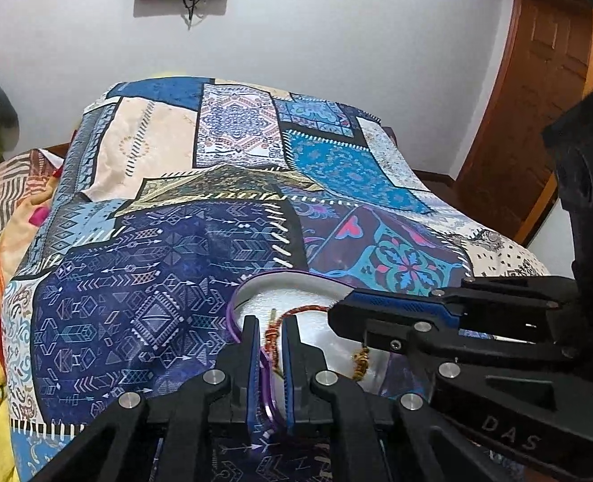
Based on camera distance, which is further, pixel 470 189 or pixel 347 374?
pixel 470 189

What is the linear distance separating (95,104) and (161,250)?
468 millimetres

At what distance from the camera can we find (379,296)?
126 mm

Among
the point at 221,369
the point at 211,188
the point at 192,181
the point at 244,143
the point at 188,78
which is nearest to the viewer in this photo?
the point at 221,369

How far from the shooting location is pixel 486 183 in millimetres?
1671

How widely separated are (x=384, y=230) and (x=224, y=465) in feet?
0.759

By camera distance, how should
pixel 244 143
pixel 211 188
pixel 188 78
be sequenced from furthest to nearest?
1. pixel 188 78
2. pixel 244 143
3. pixel 211 188

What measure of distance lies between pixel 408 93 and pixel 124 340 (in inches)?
72.15

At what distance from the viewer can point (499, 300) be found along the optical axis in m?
0.102

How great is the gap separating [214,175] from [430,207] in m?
0.403

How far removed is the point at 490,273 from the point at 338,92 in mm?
1367

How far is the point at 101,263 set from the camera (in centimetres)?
15.8

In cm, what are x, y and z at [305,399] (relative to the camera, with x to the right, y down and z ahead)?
(0.4, 4.6, 7.1)

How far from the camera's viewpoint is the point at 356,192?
1.480 feet

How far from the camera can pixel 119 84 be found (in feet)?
1.505

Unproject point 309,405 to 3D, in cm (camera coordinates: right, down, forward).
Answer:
(0.4, 4.7, 6.9)

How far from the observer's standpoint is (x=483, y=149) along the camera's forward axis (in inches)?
64.99

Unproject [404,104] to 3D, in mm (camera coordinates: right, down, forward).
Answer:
(695, -862, 1499)

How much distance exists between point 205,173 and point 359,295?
0.316 m

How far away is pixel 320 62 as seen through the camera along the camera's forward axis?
1.195 metres

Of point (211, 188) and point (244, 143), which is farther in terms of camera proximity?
point (244, 143)

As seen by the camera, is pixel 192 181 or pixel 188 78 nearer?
pixel 192 181

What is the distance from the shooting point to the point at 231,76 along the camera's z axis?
112.5cm
